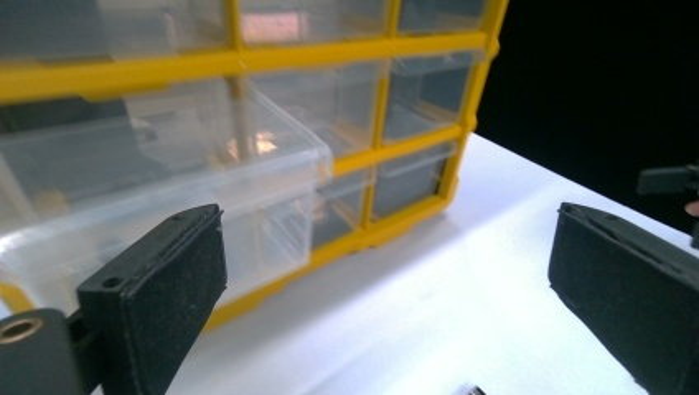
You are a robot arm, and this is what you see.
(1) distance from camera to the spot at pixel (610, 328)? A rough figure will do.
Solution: 77 millimeters
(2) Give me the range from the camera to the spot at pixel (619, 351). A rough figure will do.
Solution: 76 millimeters
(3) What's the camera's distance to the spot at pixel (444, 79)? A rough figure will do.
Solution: 337 millimeters
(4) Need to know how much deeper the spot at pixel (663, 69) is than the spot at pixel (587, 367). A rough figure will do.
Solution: 483 millimeters
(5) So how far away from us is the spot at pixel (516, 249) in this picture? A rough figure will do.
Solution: 411 millimeters
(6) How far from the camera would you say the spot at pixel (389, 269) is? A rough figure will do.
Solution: 370 millimeters
